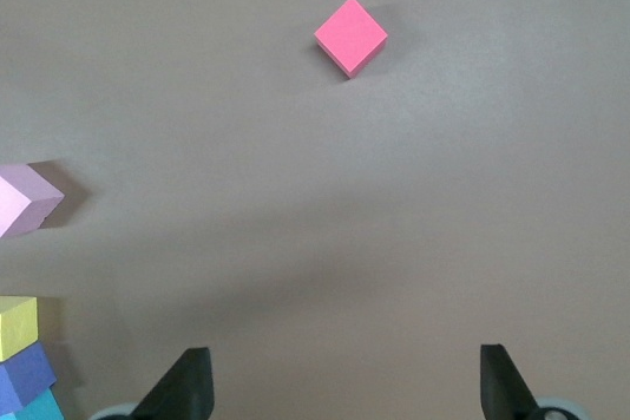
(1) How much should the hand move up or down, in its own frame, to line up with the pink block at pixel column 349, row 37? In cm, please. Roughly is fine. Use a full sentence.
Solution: In the gripper's own frame, the vertical correction needed to align with the pink block at pixel column 349, row 37 is 18 centimeters up.
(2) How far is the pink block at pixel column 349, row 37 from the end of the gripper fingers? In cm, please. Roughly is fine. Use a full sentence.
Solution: The gap from the gripper tips to the pink block at pixel column 349, row 37 is around 42 centimeters.
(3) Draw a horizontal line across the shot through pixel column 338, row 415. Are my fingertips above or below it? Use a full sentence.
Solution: In the shot, the fingertips are above pixel column 338, row 415.
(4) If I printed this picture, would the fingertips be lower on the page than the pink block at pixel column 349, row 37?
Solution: Yes.
